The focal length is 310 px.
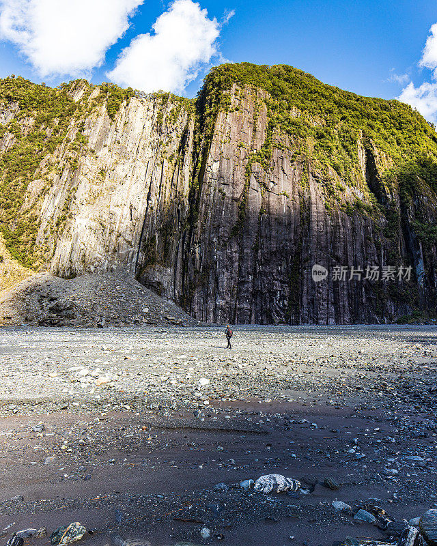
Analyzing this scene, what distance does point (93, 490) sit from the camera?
142 inches

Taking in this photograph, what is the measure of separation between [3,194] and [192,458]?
53.3 meters

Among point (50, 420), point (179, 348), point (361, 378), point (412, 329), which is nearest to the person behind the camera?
point (50, 420)

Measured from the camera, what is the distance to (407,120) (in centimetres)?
6238

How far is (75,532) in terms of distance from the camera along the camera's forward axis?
2.79 metres

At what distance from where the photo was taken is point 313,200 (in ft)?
147

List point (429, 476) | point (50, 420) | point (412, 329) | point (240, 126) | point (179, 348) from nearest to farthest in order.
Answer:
point (429, 476), point (50, 420), point (179, 348), point (412, 329), point (240, 126)

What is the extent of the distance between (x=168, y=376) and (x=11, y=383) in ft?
13.2

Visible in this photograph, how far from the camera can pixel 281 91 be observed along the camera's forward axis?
55.0 meters

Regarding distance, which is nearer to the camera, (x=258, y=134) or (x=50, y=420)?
(x=50, y=420)

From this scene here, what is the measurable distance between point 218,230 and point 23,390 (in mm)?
36373

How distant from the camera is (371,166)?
53.5 m

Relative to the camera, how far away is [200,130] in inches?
2021

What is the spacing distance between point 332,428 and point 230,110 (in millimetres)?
53062

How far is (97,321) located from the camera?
31.4 metres

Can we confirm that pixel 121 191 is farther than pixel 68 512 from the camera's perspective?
Yes

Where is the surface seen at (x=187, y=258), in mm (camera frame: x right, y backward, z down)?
(-4347, -42812, -2054)

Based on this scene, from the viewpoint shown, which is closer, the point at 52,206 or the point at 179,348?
the point at 179,348

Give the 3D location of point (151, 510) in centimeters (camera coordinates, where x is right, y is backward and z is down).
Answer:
(-72, -327, 253)

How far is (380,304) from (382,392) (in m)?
40.0

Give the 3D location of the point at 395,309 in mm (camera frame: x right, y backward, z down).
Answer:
(25043, -43250, 5163)

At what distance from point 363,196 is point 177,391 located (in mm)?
51931

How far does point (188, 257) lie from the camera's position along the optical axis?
42750 mm
